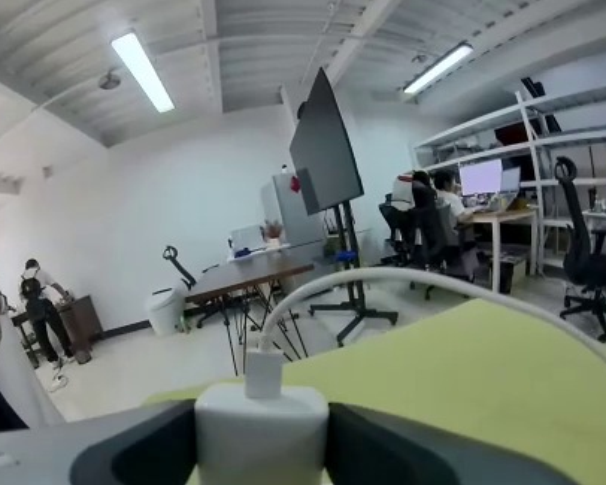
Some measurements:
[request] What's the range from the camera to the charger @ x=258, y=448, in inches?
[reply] Approx. 2.1 in.
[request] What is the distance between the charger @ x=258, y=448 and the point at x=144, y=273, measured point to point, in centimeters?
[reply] Approx. 333.7 cm.
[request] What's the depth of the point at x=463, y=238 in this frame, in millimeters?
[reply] Approx. 1943 mm.
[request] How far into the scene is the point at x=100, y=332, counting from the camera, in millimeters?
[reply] Approx. 2327 mm.
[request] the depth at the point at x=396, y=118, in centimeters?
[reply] Approx. 358.5 cm.
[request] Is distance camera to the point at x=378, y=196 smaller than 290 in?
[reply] Yes.
